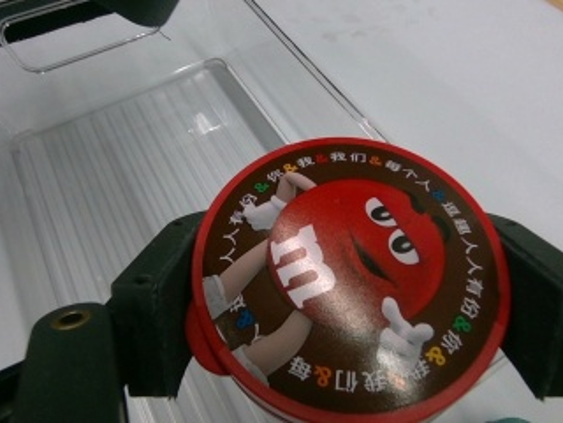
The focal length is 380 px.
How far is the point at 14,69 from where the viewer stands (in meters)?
0.295

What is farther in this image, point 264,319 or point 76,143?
point 76,143

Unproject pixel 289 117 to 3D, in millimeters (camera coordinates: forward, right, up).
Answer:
(256, 6, 63)

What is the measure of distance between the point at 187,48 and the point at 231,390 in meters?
0.245

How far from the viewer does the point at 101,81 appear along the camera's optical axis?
0.283 meters

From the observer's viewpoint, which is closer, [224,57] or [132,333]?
[132,333]

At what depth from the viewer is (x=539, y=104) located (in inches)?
9.84

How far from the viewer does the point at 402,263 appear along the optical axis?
6.6cm

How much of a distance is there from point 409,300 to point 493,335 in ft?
0.049

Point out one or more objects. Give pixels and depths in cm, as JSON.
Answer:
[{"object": "red candy tub", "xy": [349, 279], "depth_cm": 6.5}]

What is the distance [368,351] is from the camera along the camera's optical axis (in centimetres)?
6.1

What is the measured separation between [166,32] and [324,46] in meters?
0.127

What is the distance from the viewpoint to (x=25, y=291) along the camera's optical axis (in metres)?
0.205

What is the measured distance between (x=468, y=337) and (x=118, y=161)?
232 millimetres

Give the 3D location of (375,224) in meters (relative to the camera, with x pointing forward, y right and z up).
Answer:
(0.069, 0.017, -0.002)

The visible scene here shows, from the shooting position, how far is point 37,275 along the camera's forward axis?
20.9cm

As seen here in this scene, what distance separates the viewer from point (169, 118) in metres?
0.260
